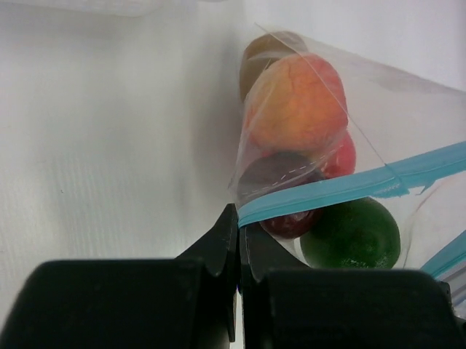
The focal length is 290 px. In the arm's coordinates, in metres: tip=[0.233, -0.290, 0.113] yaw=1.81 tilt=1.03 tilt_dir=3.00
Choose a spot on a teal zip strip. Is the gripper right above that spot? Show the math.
Teal zip strip: at (303, 196)
Spot straight below the gripper: (238, 211)
Error right in the image ≈ 0.011 m
Error up in the image ≈ 0.009 m
Image right, in the arm's axes = (cos(yaw), sin(yaw)) = (cos(1.81), sin(1.81)) = (-0.237, 0.972)
Image up, in the arm's axes = (-sin(yaw), cos(yaw)) = (-0.972, -0.237)
Move = error right × image right + error up × image up = 0.011 × (-0.237, 0.972) + 0.009 × (-0.972, -0.237) = (-0.011, 0.009) m
Target = tip + move = (0.233, -0.290) + (-0.011, 0.009) = (0.222, -0.281) m
Length of the move = √((-0.011)² + 0.009²) = 0.014 m
Lined up (within 0.02 m)? 0.014 < 0.02, so yes
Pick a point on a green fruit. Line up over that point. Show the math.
Green fruit: at (354, 234)
Spot straight below the gripper: (238, 211)
Error right in the image ≈ 0.062 m
Error up in the image ≈ -0.014 m
Image right, in the arm's axes = (cos(yaw), sin(yaw)) = (cos(1.81), sin(1.81)) = (-0.237, 0.972)
Image up, in the arm's axes = (-sin(yaw), cos(yaw)) = (-0.972, -0.237)
Move = error right × image right + error up × image up = 0.062 × (-0.237, 0.972) + (-0.014) × (-0.972, -0.237) = (-0.001, 0.064) m
Target = tip + move = (0.233, -0.290) + (-0.001, 0.064) = (0.232, -0.226) m
Length of the move = √((-0.001)² + 0.064²) = 0.064 m
Lined up before the move (within 0.02 m)? 0.064 ≥ 0.02, so no
